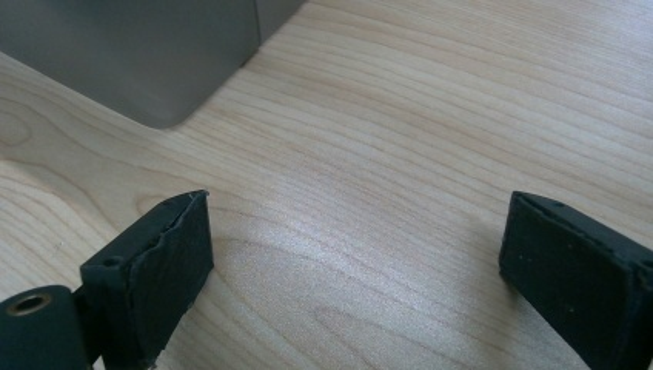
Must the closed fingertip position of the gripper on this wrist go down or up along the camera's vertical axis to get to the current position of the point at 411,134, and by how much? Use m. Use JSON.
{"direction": "up", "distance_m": 0.026}

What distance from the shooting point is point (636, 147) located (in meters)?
0.13

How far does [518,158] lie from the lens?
0.421ft

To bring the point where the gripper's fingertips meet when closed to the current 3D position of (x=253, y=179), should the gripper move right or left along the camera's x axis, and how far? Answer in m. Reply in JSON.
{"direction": "left", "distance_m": 0.036}

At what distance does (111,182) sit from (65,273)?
0.04m

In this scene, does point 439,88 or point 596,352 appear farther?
point 439,88

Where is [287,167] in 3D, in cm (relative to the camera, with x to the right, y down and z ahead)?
(-1.5, -0.7, 12.7)

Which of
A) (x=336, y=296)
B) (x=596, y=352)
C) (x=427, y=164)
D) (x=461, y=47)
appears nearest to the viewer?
(x=596, y=352)

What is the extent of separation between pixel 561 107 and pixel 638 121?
0.03 metres

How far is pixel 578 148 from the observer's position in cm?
13.0

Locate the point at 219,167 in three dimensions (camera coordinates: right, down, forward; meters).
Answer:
(-0.040, -0.007, 0.127)

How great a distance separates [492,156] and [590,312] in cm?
7.5

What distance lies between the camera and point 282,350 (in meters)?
0.10

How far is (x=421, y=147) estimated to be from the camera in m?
0.13

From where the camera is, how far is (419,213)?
11.7cm

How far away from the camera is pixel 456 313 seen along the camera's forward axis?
0.10 m

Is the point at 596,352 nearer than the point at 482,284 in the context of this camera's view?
Yes

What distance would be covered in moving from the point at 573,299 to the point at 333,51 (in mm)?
134

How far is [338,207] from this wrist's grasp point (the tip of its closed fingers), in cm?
0.8

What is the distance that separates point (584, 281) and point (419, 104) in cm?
9.4

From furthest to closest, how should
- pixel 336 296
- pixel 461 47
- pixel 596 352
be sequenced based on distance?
pixel 461 47 → pixel 336 296 → pixel 596 352

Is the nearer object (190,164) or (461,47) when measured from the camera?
(190,164)

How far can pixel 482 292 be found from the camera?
0.341 feet

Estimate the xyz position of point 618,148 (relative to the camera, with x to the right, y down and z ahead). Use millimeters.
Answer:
(114, -14, 130)

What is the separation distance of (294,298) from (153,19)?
100 millimetres

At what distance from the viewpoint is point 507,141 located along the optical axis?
5.21 inches

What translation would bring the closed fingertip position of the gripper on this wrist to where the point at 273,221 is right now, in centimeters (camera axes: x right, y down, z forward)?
(-2.7, 0.6, 0.4)
